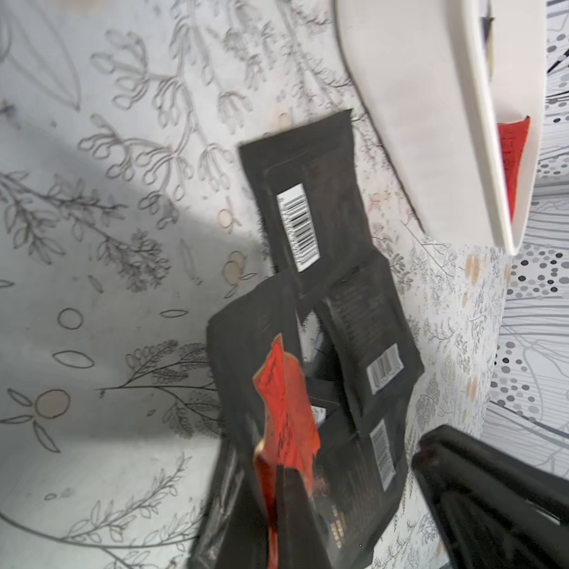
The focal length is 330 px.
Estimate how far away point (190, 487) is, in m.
0.131
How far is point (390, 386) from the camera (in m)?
0.198
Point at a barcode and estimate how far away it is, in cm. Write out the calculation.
Location: (291, 199)
Opposite edges: (288, 189), (311, 264)
Span in pixels = √((311 − 288)² + (264 − 189)²) = 78 px
Real span ≈ 3.5 cm
Distance from the camera = focal length × real span ÷ span in pixels = 330 × 3.5 ÷ 78 = 14.8 cm
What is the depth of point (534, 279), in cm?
69.0
